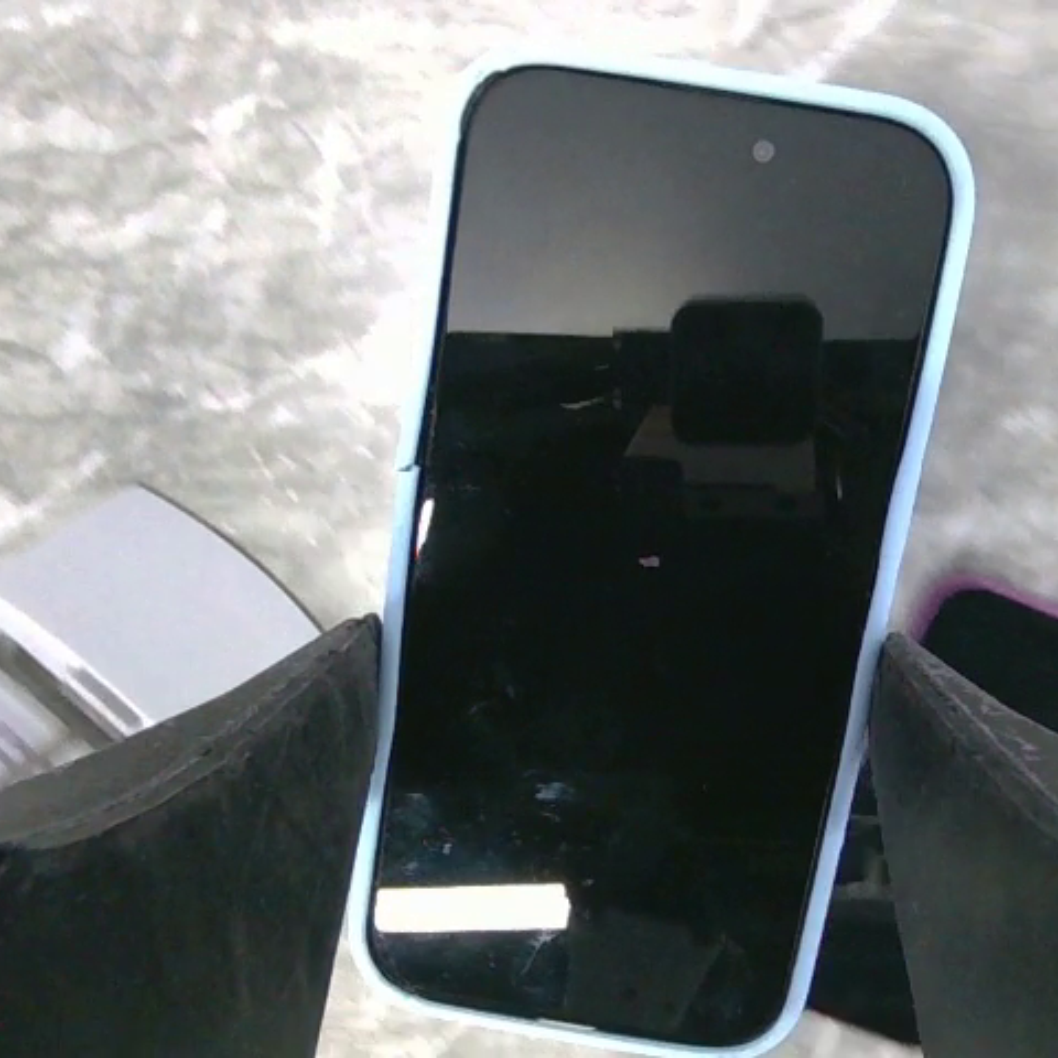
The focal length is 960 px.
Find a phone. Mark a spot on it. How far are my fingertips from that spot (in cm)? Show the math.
Where the fingertips would meet: pixel (633, 646), depth ≈ 14.9 cm
Phone: pixel (704, 225), depth ≈ 12.1 cm
Ahead = object depth − fingertip depth = 12.1 − 14.9 = -2.8 cm
Right of the fingertips ≈ 1.0 cm
Down from the fingertips ≈ -5.7 cm
Distance = √(ahead² + right² + down²) = √((-2.8)² + 1.0² + (-5.7)²) = 6.4 cm
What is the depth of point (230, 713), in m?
0.10
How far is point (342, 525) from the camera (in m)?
0.27
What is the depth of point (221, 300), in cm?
25.5
